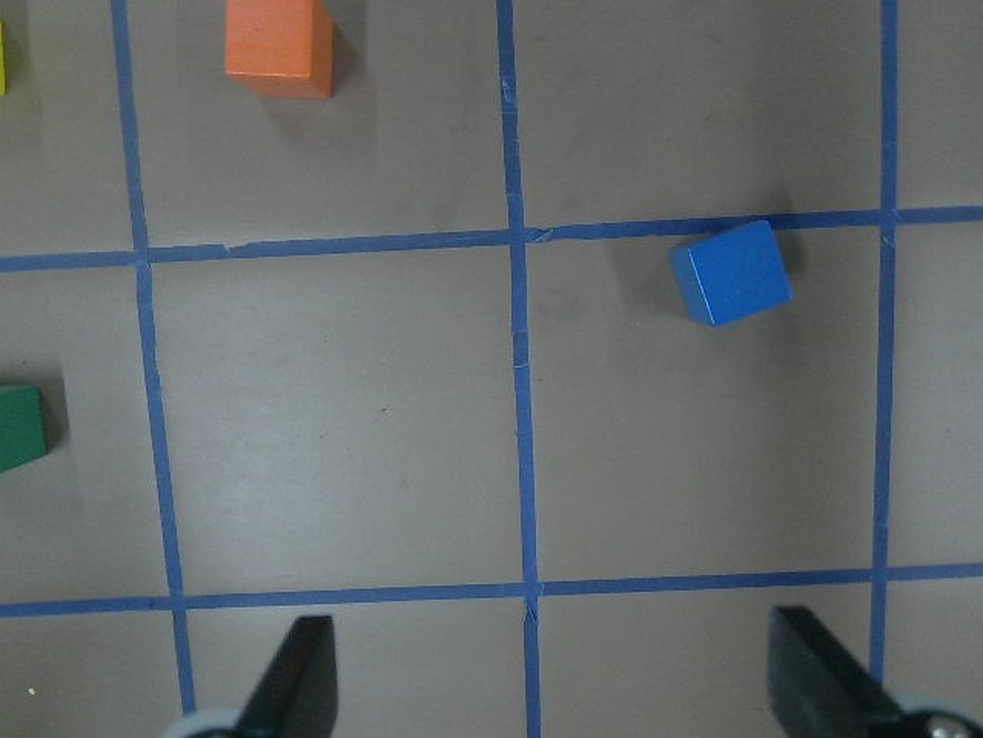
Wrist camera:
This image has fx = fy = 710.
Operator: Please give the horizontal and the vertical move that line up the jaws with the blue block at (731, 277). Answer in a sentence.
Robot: Move 12.4 cm right and 8.8 cm up to align with the blue block at (731, 277).
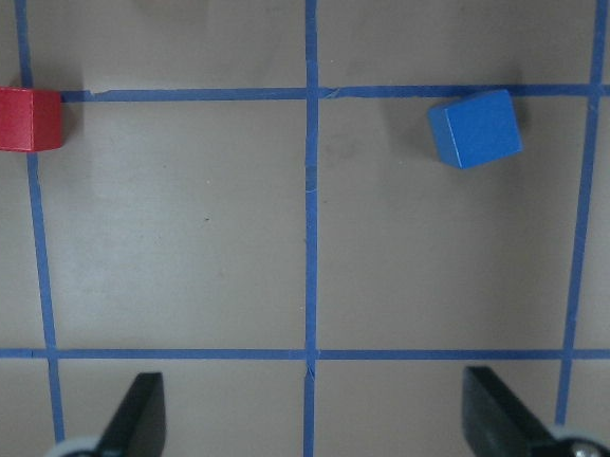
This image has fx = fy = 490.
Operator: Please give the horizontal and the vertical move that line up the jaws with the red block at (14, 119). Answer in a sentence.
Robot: Move 21.3 cm left and 10.3 cm up to align with the red block at (14, 119).
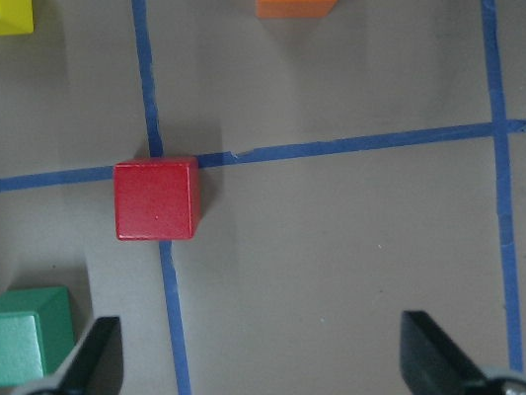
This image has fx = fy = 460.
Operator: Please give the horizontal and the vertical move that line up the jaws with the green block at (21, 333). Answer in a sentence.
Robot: Move 14.4 cm left and 6.8 cm down to align with the green block at (21, 333).
